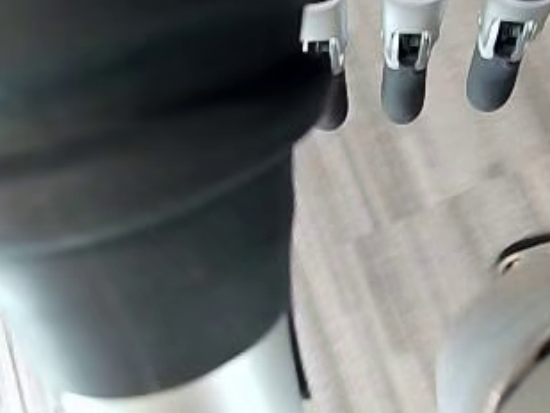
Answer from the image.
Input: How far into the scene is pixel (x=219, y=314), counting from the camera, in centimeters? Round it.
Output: Approx. 7 cm
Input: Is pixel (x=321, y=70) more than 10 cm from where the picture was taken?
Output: No
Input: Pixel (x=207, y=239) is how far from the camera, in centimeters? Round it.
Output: Approx. 6 cm
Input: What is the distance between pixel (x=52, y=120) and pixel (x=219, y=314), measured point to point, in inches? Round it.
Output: Approx. 1 in
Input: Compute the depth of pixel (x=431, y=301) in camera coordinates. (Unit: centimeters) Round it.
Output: Approx. 63 cm
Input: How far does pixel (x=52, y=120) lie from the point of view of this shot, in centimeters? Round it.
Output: Approx. 5 cm
